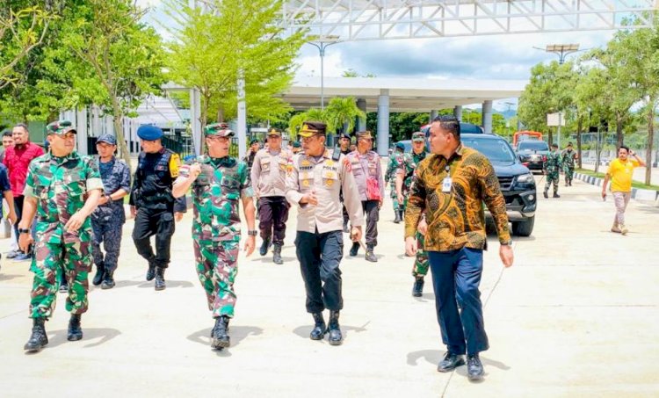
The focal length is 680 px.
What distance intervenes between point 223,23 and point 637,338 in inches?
559

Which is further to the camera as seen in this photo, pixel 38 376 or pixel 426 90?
pixel 426 90

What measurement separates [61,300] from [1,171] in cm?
160

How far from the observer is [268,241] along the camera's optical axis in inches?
376

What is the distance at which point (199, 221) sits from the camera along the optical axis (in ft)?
17.9

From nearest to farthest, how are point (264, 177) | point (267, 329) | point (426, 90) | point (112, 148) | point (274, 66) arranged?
point (267, 329) → point (112, 148) → point (264, 177) → point (274, 66) → point (426, 90)

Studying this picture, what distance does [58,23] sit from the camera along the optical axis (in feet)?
77.7

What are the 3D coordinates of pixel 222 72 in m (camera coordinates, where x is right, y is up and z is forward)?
(-2.74, 3.25, 17.36)

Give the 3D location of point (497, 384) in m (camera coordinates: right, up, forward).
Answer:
(1.11, -1.23, 4.48)

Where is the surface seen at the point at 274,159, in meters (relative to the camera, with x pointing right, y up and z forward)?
(-0.77, 0.55, 9.47)

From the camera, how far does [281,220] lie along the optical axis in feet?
30.7

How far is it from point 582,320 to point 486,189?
2.22 meters

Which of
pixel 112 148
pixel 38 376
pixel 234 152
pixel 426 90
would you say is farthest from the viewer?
pixel 426 90

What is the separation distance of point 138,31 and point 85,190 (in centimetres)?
1583

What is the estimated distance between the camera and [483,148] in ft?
41.7

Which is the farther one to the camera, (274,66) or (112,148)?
(274,66)

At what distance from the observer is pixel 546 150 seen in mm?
36250

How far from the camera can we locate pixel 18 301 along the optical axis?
6840 millimetres

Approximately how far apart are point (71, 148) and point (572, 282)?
18.2 ft

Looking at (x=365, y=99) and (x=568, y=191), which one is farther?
(x=365, y=99)

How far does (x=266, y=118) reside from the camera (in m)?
27.4

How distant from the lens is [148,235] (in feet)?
24.4

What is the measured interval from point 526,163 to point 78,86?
2150cm
